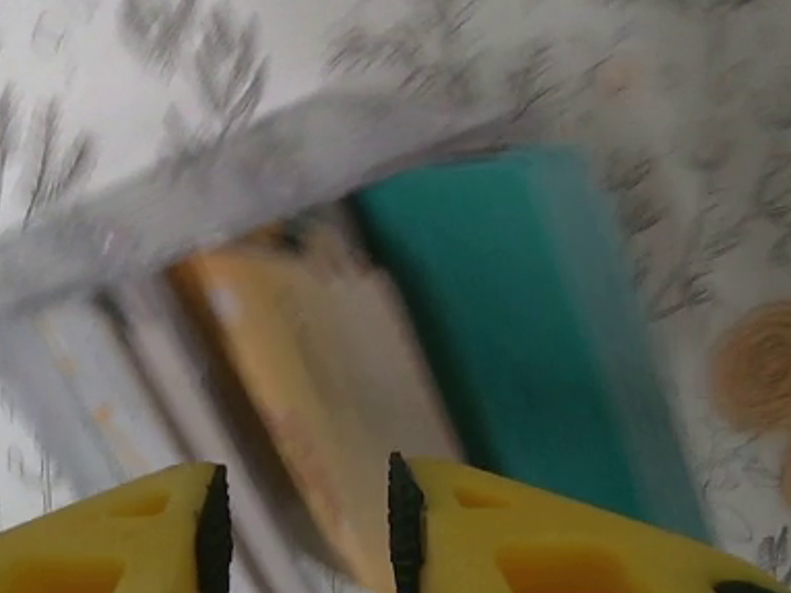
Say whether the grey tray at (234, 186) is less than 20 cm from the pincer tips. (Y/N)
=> Y
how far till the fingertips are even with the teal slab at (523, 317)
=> 3.9 cm
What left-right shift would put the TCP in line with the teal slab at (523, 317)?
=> 3.5 cm to the right
